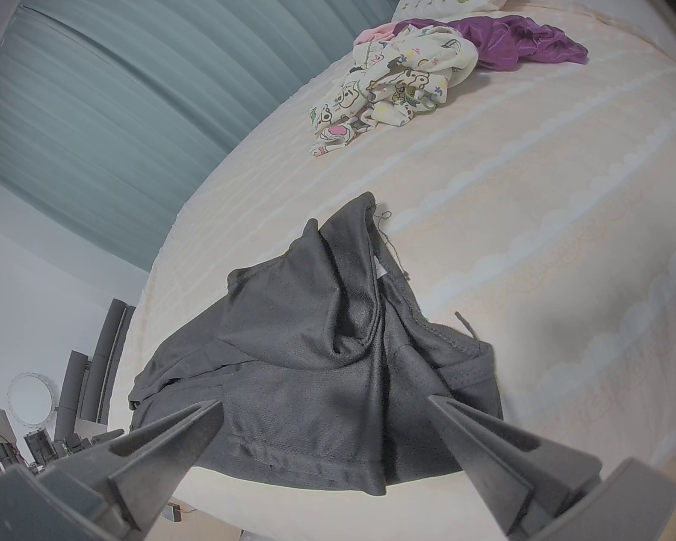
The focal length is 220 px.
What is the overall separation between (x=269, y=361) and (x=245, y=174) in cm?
57.0

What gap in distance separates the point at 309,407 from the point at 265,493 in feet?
0.299

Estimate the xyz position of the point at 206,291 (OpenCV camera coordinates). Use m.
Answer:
(-0.230, 0.033, 0.347)

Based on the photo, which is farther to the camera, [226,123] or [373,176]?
[226,123]

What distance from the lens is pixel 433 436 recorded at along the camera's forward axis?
0.290 feet

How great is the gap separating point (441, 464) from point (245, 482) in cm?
16.5

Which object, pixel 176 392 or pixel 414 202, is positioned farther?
pixel 176 392

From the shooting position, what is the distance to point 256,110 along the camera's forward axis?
122.1 centimetres

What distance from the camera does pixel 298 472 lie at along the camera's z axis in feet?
0.350

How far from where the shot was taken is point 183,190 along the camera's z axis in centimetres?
149.1

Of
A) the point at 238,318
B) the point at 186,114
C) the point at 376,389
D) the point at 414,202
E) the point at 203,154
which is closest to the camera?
the point at 376,389

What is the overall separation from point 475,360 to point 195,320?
1.177ft

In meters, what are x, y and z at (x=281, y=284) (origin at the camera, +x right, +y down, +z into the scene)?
(-0.055, 0.014, 0.213)

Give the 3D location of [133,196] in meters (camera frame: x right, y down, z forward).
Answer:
(-1.685, -0.672, 1.371)

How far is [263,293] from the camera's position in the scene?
0.223 meters

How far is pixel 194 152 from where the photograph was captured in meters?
1.305

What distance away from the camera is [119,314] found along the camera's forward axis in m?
1.521

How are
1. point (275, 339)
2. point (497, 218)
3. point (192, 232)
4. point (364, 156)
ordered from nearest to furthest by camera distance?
1. point (497, 218)
2. point (275, 339)
3. point (364, 156)
4. point (192, 232)

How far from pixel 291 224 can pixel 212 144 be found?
1.543m

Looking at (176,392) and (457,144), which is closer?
(457,144)

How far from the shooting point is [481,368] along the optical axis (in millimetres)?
93

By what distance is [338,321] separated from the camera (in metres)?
0.151

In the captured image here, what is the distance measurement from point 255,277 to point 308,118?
0.472m
